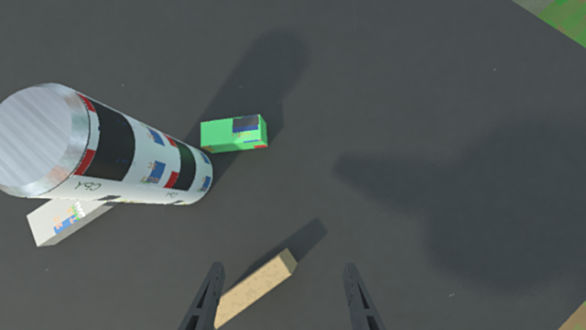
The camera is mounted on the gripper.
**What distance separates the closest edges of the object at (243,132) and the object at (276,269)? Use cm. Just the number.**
9.2

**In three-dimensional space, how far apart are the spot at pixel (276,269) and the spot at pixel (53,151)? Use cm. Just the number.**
14.0

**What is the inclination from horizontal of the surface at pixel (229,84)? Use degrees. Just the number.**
0

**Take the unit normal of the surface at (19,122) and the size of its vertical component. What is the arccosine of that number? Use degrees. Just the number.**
0

